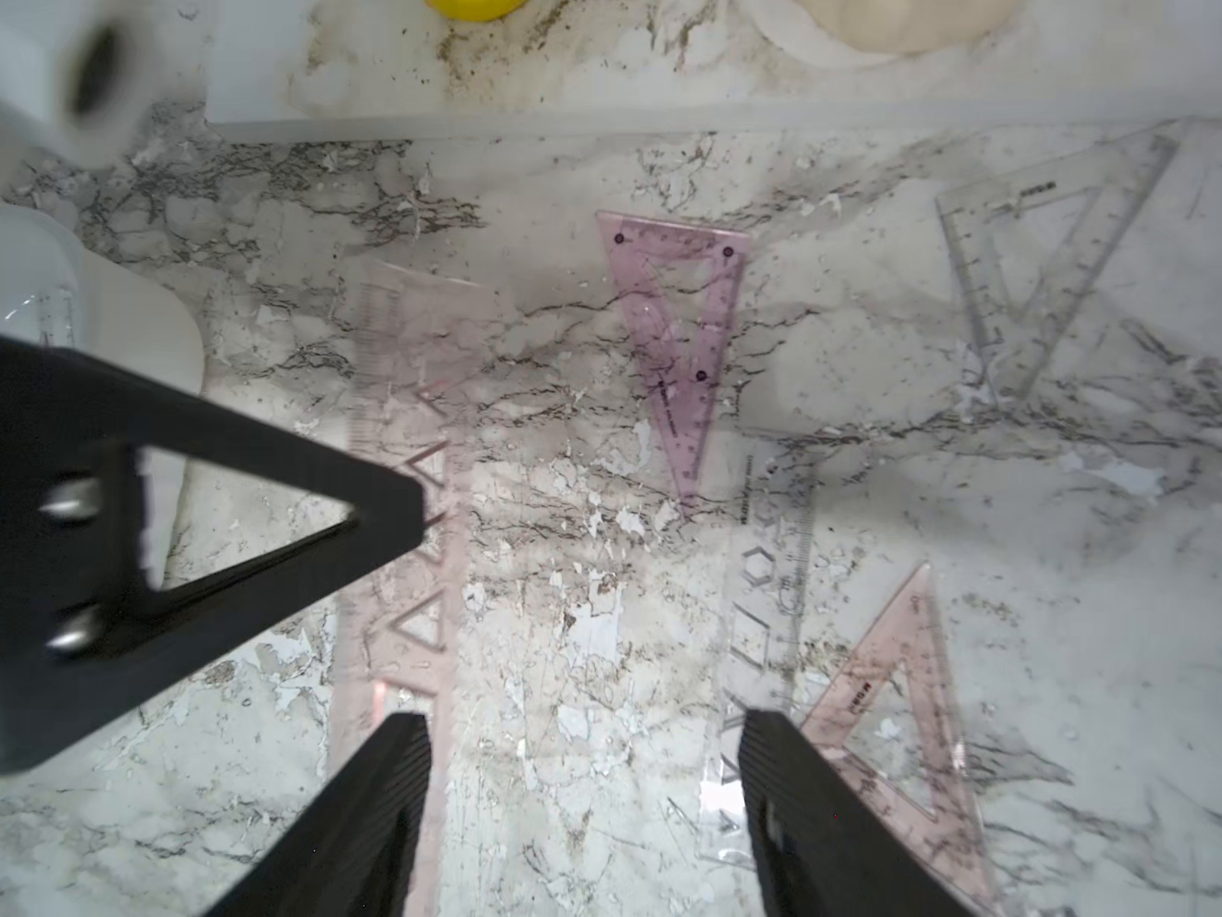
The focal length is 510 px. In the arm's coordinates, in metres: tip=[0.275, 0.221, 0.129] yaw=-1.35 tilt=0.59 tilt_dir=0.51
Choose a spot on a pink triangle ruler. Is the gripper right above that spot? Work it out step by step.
Pink triangle ruler: at (682, 377)
Where the gripper would land: (629, 617)
Offset right in the image ≈ 0.022 m
Offset up in the image ≈ 0.094 m
Image right, in the arm's axes = (cos(yaw), sin(yaw)) = (cos(-1.35), sin(-1.35)) = (0.219, -0.976)
Image up, in the arm's axes = (-sin(yaw), cos(yaw)) = (0.976, 0.219)
Move = offset right × image right + offset up × image up = 0.022 × (0.219, -0.976) + 0.094 × (0.976, 0.219) = (0.097, -0.001) m
Target = tip + move = (0.275, 0.221) + (0.097, -0.001) = (0.372, 0.220) m
Distance to move = √(0.097² + (-0.001)²) = 0.097 m
Lined up (within 0.02 m)? 0.097 ≥ 0.02, so no
